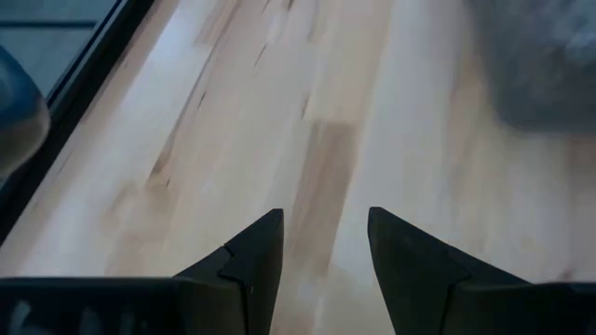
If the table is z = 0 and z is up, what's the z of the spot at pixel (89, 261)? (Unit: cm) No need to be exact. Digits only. 0
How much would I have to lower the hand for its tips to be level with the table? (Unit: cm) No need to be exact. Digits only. 5
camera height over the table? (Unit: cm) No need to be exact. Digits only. 15
